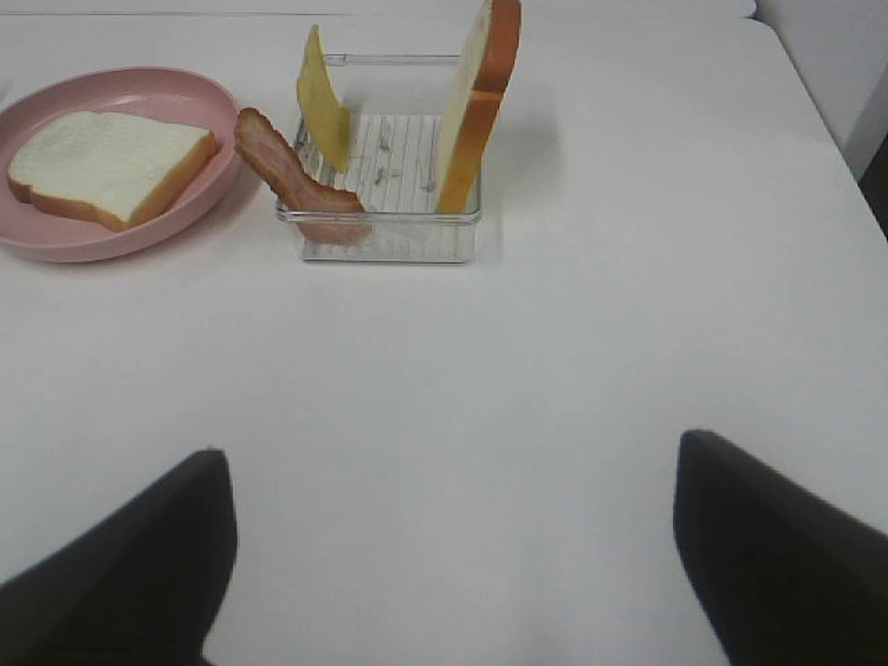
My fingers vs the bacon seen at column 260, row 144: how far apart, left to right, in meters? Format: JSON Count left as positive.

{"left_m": 0.107}

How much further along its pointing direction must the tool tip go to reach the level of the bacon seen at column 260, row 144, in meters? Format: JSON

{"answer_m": 0.340}

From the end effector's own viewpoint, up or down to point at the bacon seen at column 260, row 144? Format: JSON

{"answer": "up"}

